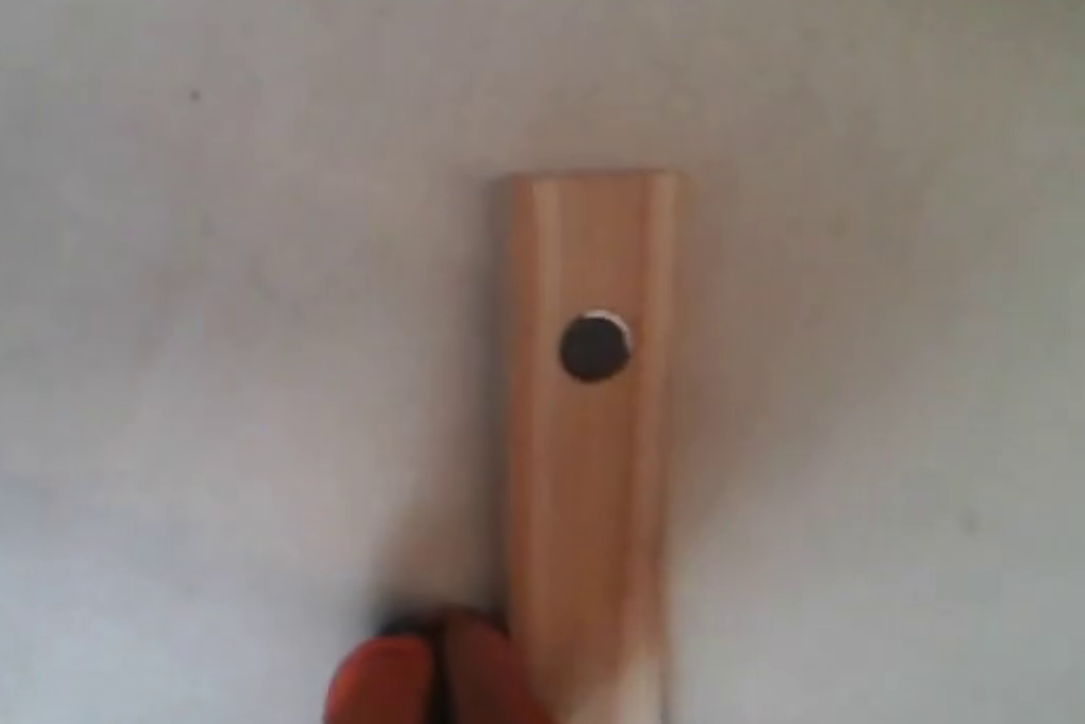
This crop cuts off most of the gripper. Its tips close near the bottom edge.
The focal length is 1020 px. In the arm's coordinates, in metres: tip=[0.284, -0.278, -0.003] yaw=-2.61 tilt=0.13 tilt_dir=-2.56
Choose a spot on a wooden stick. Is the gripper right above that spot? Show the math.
Wooden stick: pixel (591, 236)
Where the gripper would land: (447, 696)
Gap right in the picture ≈ 0.012 m
Gap up in the picture ≈ 0.054 m
Picture right, in the arm's axes = (cos(yaw), sin(yaw)) = (cos(-2.61), sin(-2.61)) = (-0.862, -0.507)
Picture up, in the arm's axes = (-sin(yaw), cos(yaw)) = (0.507, -0.862)
Move = gap right * picture right + gap up * picture up = 0.012 * (-0.862, -0.507) + 0.054 * (0.507, -0.862) = (0.017, -0.053) m
Target = tip + move = (0.284, -0.278) + (0.017, -0.053) = (0.301, -0.331) m
Length of the move = sqrt(0.017^2 + (-0.053)^2) = 0.056 m
Lined up (within 0.02 m)? 0.056 >= 0.02, so no
